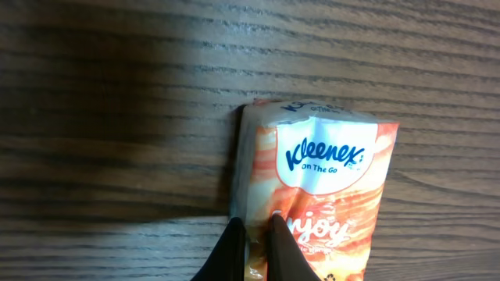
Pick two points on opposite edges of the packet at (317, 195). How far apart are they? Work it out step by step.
Real size ≈ 6.1 cm
Edges: (232, 183), (379, 204)
Size in pixels = sqrt((379 - 232)^2 + (204 - 183)^2) = 148 px
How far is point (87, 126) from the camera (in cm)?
8.0
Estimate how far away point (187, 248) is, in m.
0.10
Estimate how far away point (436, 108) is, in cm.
12.8
